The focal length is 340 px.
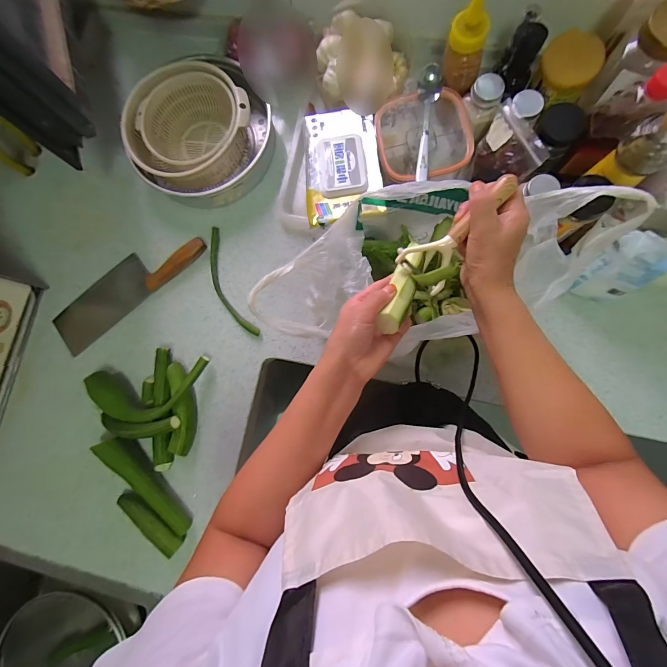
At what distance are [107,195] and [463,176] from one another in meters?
0.651

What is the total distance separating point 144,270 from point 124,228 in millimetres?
90

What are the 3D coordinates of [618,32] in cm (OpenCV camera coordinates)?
(38.7, -40.8, 46.4)

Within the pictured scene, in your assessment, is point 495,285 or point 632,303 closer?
point 495,285

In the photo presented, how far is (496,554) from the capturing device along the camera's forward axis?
204 mm

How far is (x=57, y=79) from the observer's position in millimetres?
454

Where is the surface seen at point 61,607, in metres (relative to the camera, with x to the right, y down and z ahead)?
(-0.574, 0.576, 0.720)

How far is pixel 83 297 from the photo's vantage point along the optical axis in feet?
2.111

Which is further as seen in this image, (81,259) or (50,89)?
(81,259)

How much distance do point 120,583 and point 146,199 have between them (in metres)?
0.680

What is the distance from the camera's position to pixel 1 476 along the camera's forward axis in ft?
2.033

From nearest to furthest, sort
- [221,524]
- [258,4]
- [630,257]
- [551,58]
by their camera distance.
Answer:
1. [221,524]
2. [630,257]
3. [551,58]
4. [258,4]

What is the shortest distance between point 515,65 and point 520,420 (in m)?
0.497

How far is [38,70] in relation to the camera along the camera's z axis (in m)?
0.427

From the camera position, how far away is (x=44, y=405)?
61.7 centimetres

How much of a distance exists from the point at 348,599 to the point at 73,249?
2.419 feet

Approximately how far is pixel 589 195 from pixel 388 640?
38.1 centimetres

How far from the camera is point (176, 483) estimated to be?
1.881 feet

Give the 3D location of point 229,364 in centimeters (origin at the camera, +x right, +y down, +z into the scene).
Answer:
(-18.0, 5.4, 59.2)

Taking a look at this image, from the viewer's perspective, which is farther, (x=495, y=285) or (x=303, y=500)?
(x=495, y=285)

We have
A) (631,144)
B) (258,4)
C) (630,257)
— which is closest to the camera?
(631,144)

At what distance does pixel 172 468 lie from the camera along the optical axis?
578 mm

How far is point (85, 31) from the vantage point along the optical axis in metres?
0.622
